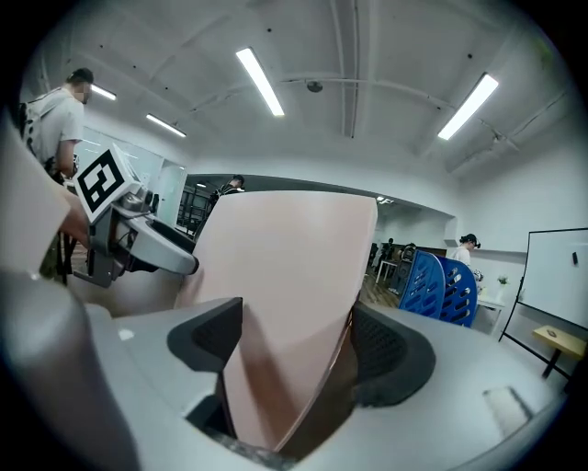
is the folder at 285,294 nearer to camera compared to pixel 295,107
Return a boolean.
True

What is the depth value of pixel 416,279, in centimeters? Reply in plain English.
I'd estimate 19.2 centimetres.

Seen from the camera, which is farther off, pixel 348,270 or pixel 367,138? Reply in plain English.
The more distant is pixel 367,138.

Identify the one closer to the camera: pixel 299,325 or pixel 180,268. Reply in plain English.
I'd say pixel 299,325.

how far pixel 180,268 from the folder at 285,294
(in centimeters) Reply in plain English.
Estimated: 12.2 centimetres.

